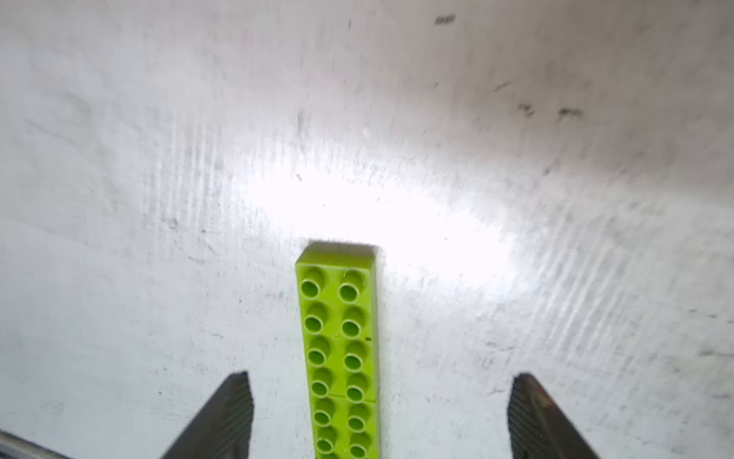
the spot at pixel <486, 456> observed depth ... 20.0cm
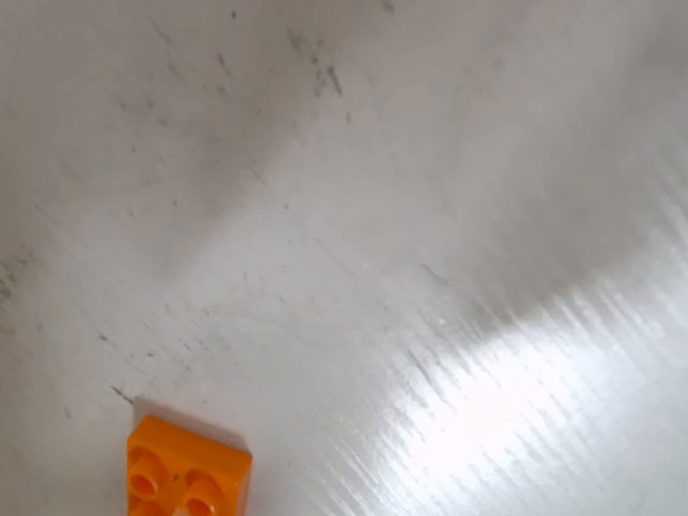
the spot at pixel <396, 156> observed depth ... 11.6cm
